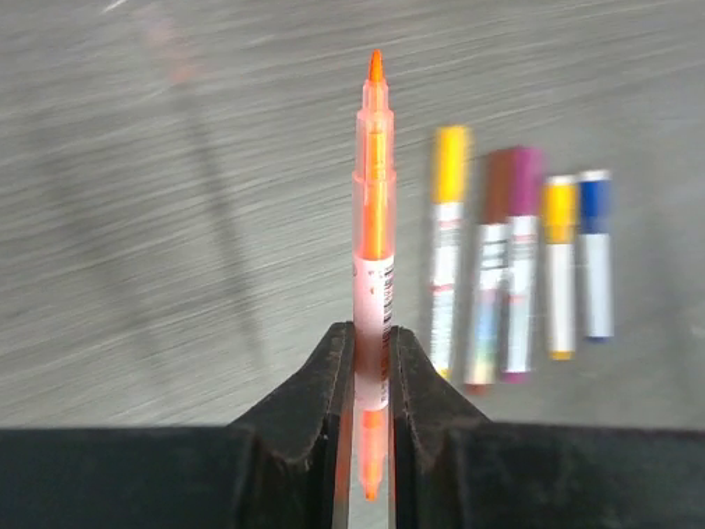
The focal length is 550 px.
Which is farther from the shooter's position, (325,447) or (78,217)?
(78,217)

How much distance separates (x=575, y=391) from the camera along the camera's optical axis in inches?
13.75

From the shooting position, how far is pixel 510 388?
330mm

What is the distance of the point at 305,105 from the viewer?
0.280 meters

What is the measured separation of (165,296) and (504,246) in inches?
7.55

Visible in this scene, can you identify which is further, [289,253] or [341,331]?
[289,253]

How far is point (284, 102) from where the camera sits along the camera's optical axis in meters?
0.276

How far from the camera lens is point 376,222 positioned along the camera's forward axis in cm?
12.4

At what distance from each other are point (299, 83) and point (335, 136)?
32mm

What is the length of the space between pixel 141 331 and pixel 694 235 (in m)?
0.374

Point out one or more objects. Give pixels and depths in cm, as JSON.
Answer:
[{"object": "uncapped orange pen", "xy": [374, 217], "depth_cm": 12.3}]

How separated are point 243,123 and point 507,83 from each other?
161mm

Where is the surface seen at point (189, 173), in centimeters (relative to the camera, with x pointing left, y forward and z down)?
(7.7, 26.1, -4.3)

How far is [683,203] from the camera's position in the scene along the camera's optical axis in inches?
15.04

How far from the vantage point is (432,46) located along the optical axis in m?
0.306

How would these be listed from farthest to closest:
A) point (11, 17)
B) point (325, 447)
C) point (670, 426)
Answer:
point (670, 426) > point (11, 17) > point (325, 447)

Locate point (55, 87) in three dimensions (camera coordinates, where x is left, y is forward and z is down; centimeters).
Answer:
(12.8, 24.0, -7.6)

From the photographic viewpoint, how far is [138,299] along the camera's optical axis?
0.832ft
